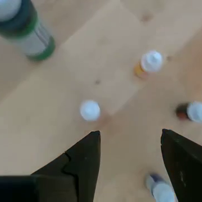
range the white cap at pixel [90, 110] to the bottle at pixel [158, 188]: 4 inches
